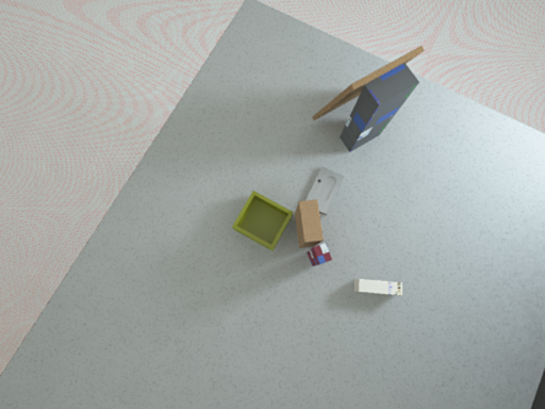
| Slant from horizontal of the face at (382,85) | 0 degrees |
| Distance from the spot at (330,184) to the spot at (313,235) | 174 millimetres |
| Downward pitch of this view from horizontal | 78 degrees |
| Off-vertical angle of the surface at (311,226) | 90 degrees |
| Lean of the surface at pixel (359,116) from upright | 0 degrees |
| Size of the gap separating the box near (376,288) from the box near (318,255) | 72 millimetres |
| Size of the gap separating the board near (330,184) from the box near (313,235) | 7 millimetres |
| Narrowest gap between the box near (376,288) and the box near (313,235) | 103 millimetres |
